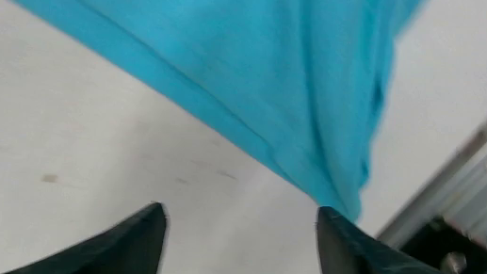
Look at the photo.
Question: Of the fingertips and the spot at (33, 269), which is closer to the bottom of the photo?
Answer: the spot at (33, 269)

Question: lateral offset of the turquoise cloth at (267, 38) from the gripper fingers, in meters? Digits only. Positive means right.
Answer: 0.012

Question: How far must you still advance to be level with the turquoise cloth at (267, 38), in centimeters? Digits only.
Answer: 9.8

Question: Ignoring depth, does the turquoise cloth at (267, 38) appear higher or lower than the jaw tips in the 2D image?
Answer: higher

